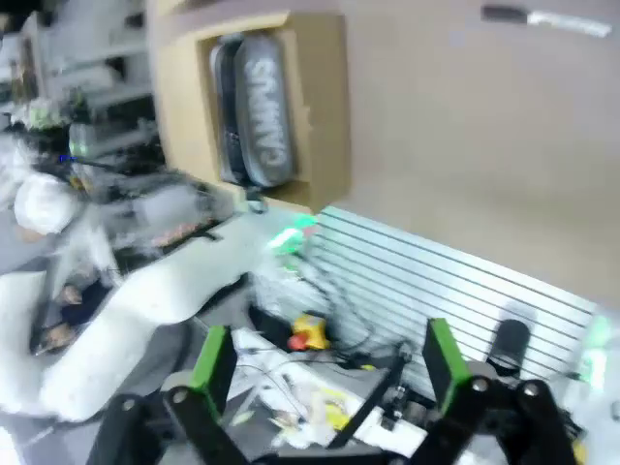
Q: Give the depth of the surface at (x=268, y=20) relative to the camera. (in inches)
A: ~12.7 inches
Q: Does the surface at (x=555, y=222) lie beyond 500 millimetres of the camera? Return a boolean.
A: false
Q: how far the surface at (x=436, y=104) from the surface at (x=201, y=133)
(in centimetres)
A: ~34.4 centimetres
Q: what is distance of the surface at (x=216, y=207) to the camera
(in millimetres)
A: ~2674 millimetres
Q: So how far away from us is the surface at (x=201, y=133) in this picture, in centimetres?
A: ~50.5 centimetres
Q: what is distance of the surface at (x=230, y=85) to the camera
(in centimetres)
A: ~41.0 centimetres
